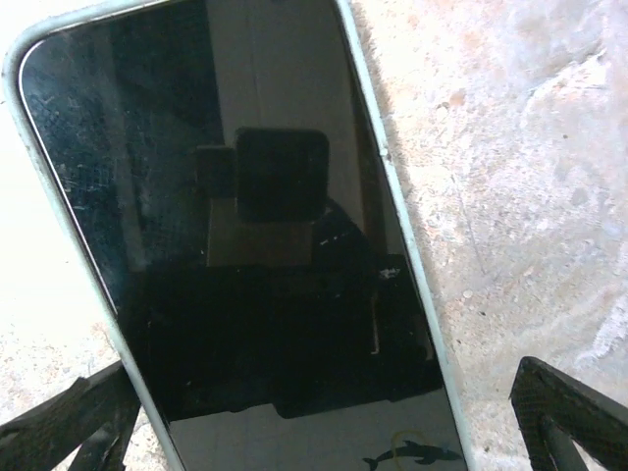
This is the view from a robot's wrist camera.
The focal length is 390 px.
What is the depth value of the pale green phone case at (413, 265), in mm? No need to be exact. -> 103
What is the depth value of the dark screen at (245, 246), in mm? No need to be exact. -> 95
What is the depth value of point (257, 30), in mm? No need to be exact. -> 87
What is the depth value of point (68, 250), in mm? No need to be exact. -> 91
